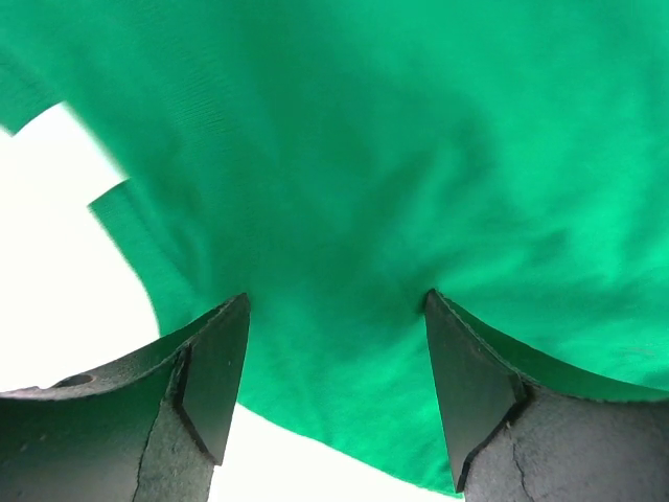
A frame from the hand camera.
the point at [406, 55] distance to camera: 11.2 centimetres.
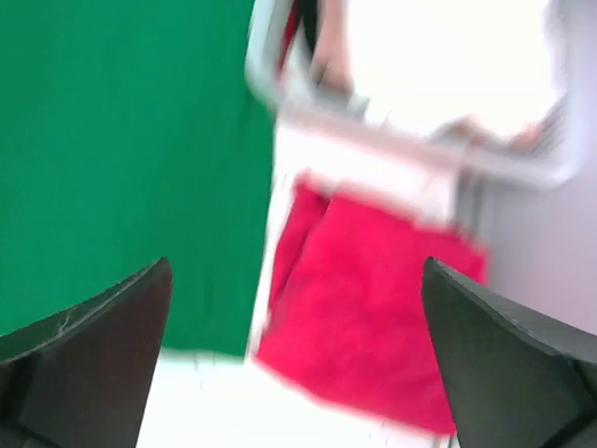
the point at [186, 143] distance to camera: 45.3 centimetres.
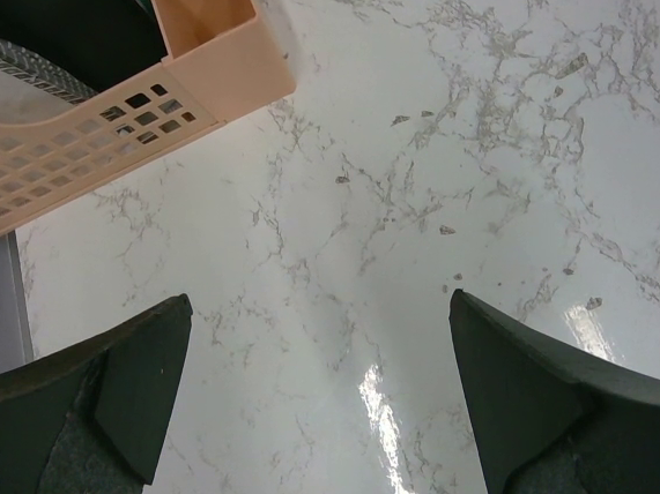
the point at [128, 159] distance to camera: 36.8 centimetres.
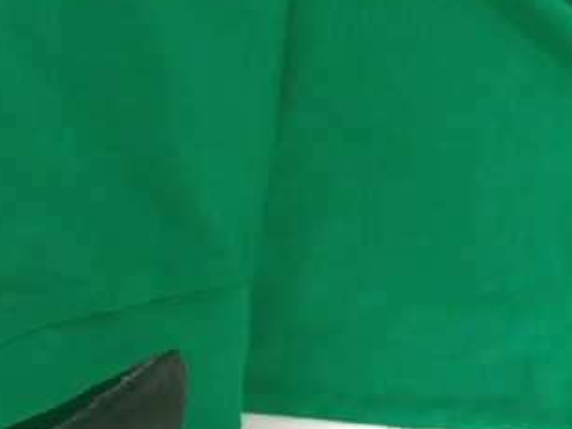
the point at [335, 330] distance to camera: 23.0 centimetres.
